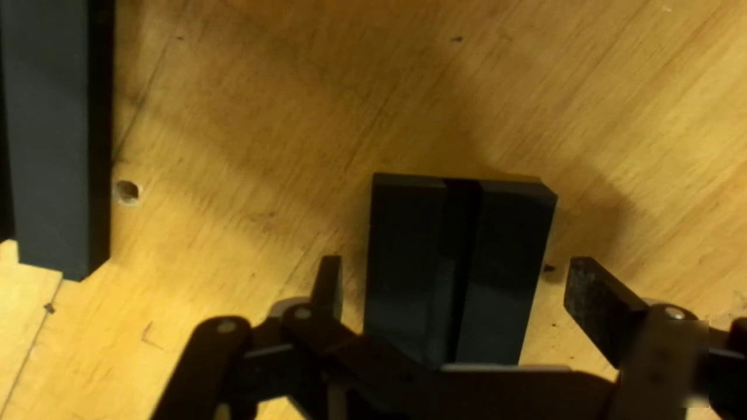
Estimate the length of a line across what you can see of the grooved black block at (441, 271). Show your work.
True span: about 6.4 cm
Edges: (368, 267), (538, 278)
Span in pixels = sqrt((538 - 368)^2 + (278 - 267)^2) = 170 px
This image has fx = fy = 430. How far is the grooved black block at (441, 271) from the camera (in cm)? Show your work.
Depth = focal length * true span / span in pixels = 430 * 6.4 / 170 = 16.2 cm
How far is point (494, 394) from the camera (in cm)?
8.9
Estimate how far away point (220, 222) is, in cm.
16.8
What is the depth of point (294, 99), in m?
0.149
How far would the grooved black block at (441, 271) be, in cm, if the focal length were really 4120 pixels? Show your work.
Depth = focal length * true span / span in pixels = 4120 * 6.4 / 170 = 155.1 cm
